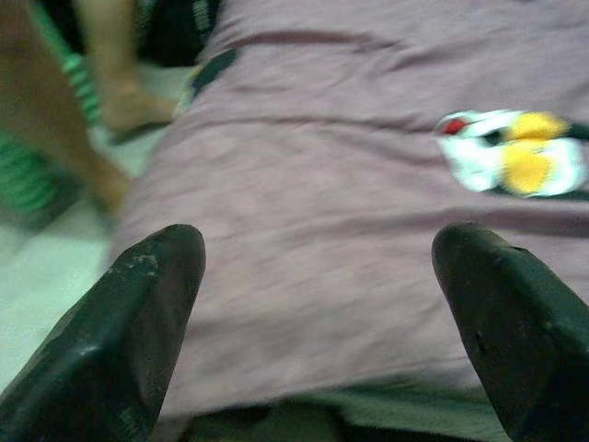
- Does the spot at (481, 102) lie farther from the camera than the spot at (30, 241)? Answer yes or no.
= no
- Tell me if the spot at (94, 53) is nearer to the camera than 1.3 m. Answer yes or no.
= yes
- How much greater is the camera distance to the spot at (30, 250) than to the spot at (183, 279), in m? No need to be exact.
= 0.68
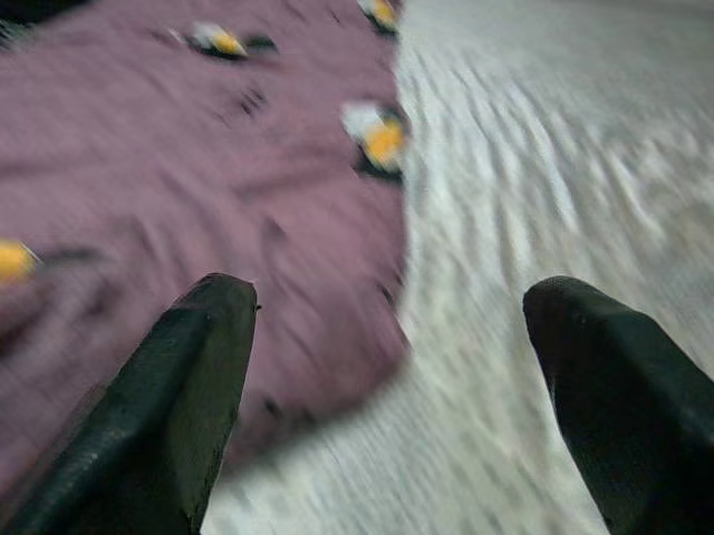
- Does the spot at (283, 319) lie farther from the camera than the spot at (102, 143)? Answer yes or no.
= no
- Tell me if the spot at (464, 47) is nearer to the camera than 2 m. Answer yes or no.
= yes
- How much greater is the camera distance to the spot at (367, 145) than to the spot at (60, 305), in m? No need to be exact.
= 0.23
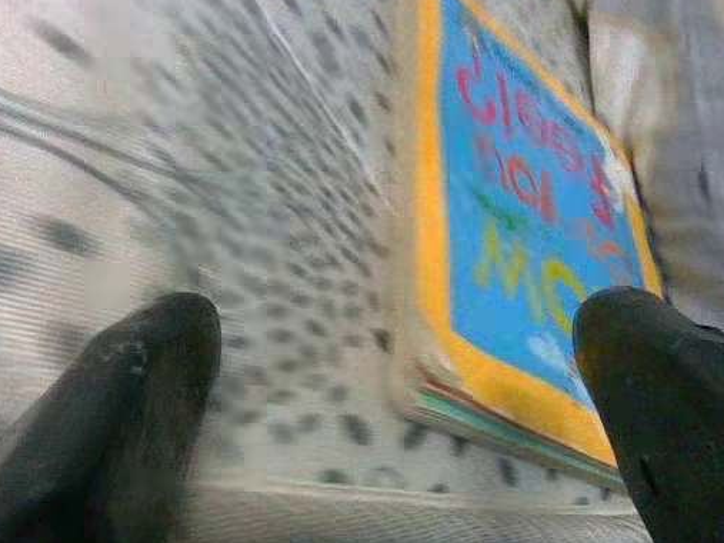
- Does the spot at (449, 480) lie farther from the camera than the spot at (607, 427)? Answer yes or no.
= yes
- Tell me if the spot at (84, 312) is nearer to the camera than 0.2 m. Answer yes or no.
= yes
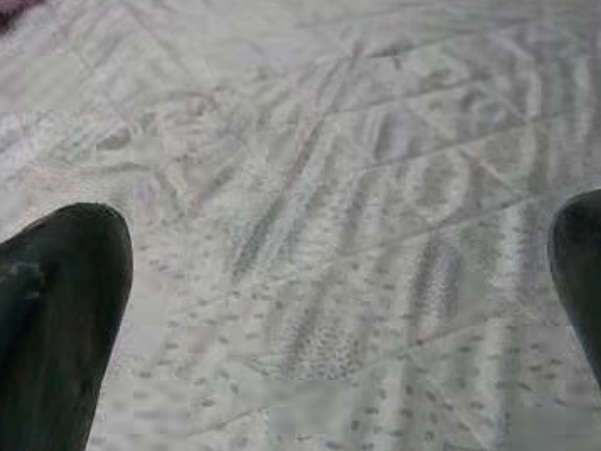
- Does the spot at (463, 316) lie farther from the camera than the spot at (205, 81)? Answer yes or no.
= no
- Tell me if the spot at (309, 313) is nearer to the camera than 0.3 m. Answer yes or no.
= no
